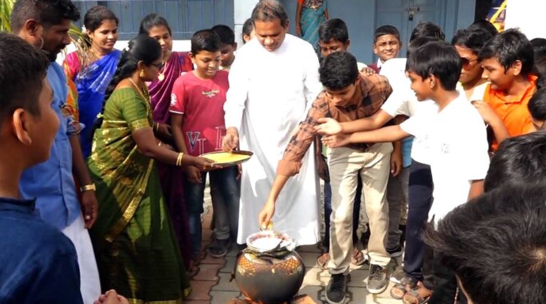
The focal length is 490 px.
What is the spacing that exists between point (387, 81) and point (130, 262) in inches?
75.9

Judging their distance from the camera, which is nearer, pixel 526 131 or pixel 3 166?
pixel 3 166

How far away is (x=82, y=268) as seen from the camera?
220 cm

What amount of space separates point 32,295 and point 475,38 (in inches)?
124

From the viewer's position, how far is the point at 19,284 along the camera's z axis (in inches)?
38.6

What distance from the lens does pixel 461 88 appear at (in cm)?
333

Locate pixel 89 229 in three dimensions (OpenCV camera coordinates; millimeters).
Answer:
(-1034, 438, 2773)

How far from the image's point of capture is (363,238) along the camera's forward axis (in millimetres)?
3966

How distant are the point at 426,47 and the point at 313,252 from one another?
6.30 feet

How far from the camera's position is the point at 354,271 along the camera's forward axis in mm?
3519

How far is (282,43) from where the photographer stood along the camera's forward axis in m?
3.45

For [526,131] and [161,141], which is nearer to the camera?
[526,131]

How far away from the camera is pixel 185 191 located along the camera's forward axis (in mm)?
3555

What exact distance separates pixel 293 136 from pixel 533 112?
1.31 metres

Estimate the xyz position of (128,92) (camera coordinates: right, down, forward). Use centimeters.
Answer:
(-77, -32, 262)

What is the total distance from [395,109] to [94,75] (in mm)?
2007

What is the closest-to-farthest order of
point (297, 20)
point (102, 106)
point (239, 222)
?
point (102, 106) → point (239, 222) → point (297, 20)

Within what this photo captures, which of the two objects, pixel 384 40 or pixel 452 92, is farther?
pixel 384 40

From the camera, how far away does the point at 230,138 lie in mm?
3272

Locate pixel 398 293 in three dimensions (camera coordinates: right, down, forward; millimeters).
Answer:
(799, 899, 3162)

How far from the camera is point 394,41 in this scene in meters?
3.95

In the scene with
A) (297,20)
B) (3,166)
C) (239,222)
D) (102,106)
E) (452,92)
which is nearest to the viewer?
(3,166)

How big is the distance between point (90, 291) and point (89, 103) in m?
1.46
